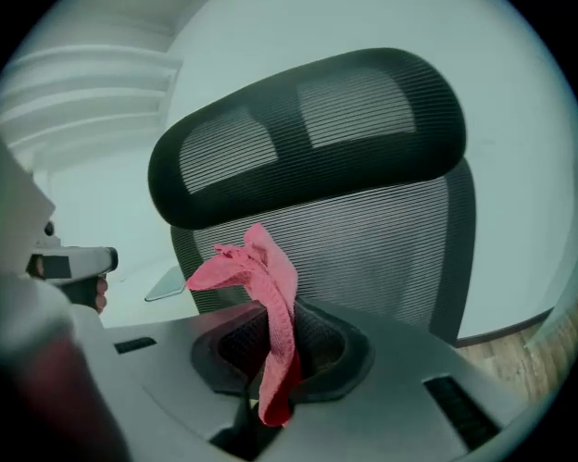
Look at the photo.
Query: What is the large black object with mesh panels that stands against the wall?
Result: It is an office chair with a mesh back and headrest.
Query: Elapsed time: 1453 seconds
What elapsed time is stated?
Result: The stated elapsed time is 1453 seconds.
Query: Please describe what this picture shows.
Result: The picture shows a wrist or hand-held camera's view of a gripper with a crumpled pinkish-red cloth at its jaws, in front of a black mesh office chair and a pale wall.
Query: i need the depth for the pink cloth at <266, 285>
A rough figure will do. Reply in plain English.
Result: Estimated at 4 inches.
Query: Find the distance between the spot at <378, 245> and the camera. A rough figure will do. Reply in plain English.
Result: Its depth is about 7 inches.
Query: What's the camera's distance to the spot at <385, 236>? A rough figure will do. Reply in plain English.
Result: Approximately 7 inches.
